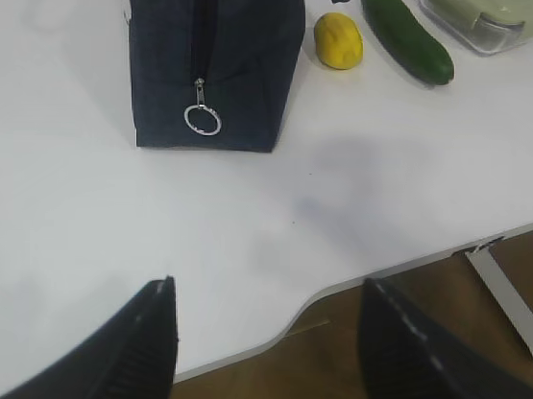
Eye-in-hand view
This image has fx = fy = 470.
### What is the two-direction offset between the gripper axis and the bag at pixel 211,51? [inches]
Shift 1.6 inches left and 1.6 inches up.

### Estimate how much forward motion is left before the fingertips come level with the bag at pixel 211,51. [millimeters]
Roughly 273 millimeters.

